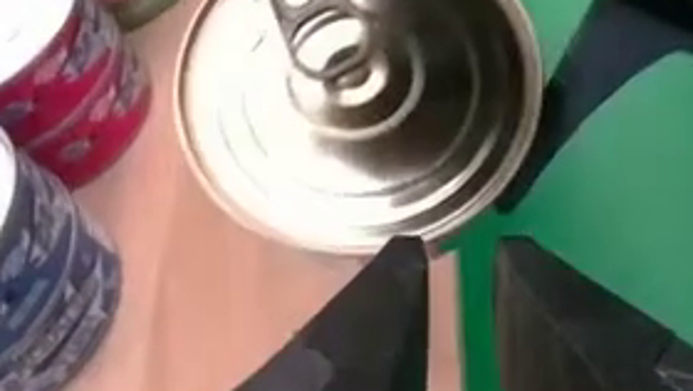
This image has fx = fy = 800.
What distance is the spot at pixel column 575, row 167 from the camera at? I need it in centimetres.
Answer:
about 43.0 centimetres
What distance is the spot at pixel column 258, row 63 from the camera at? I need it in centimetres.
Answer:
about 18.6 centimetres
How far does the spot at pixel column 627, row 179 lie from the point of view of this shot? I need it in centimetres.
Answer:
about 41.8 centimetres
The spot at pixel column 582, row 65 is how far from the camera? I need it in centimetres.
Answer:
about 17.0 centimetres
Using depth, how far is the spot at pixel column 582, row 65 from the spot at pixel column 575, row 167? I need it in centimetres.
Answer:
about 27.0 centimetres
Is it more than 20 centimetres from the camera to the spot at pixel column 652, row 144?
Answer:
yes
